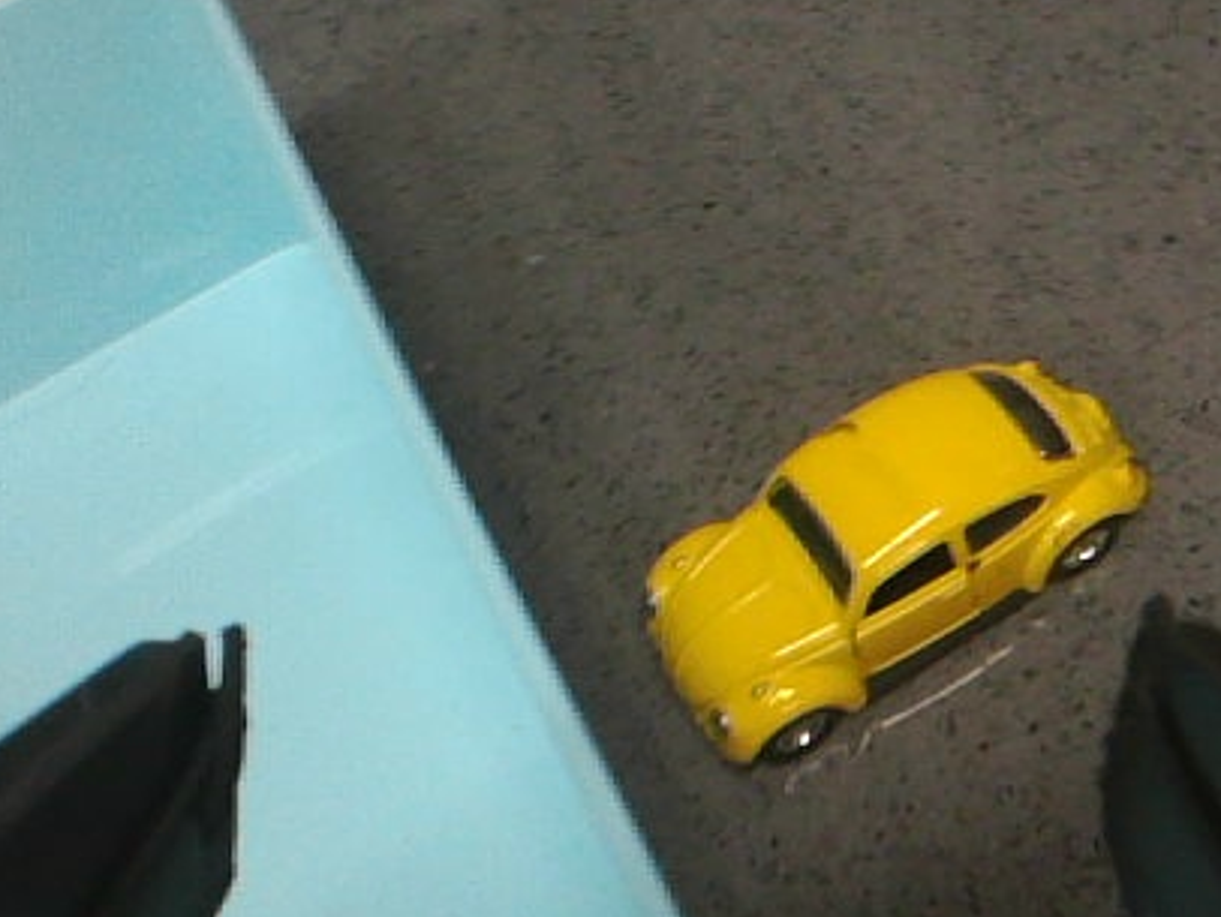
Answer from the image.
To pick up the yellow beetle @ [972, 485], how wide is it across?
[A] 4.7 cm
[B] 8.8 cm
A
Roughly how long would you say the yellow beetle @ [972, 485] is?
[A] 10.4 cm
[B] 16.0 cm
A
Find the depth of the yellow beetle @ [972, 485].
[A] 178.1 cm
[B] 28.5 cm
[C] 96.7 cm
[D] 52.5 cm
B
